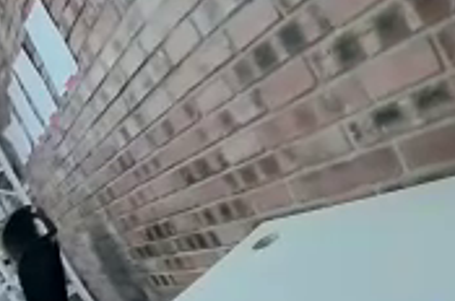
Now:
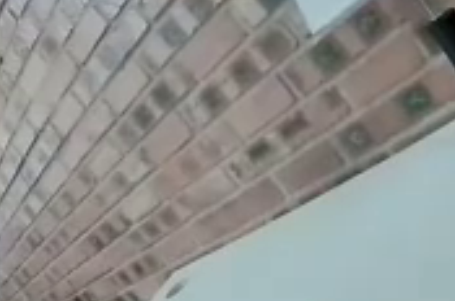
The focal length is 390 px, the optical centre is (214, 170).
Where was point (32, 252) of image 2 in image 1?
[120, 174]
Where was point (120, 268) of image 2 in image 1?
[207, 207]
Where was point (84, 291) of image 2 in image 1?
[165, 221]
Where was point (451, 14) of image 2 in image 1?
out of view
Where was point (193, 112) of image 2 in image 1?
[322, 61]
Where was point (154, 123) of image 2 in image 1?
[276, 65]
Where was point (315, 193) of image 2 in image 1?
[439, 174]
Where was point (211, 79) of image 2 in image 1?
[350, 28]
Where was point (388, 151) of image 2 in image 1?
out of view
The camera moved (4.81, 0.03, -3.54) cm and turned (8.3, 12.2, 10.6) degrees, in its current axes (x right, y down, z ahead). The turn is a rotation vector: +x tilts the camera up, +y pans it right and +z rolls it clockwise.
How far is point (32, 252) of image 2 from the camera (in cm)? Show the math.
In image 1: (120, 174)
Lens distortion: too large to triangulate
Depth by eye ~ 117.1 cm
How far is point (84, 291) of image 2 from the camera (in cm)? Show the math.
In image 1: (165, 221)
Lens distortion: too large to triangulate
Depth by eye ~ 111.6 cm
